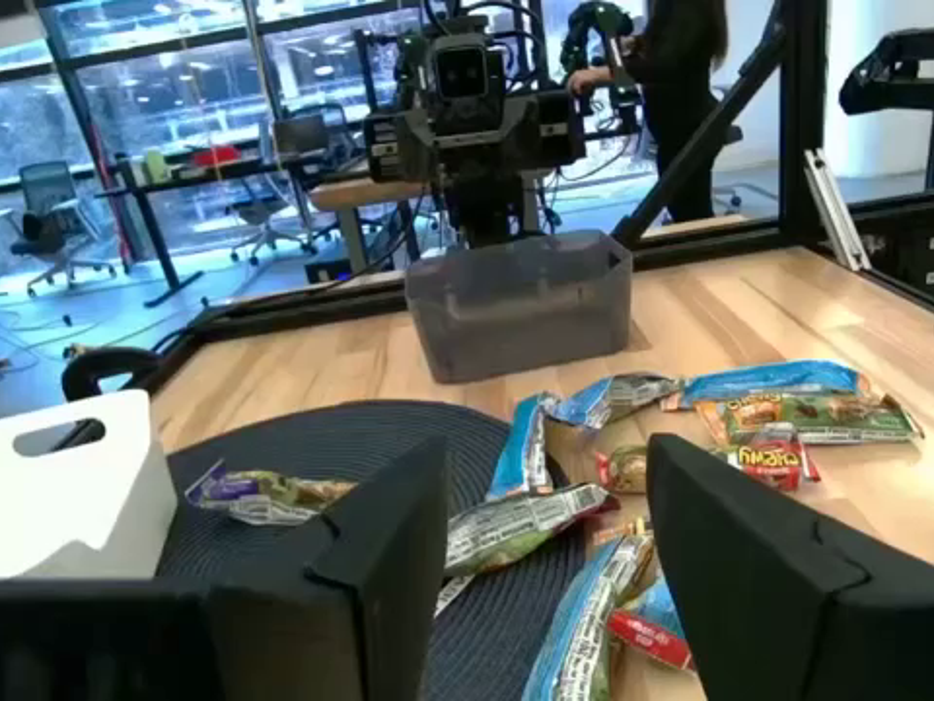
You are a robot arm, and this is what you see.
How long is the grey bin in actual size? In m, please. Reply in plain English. Roughly 0.188 meters.
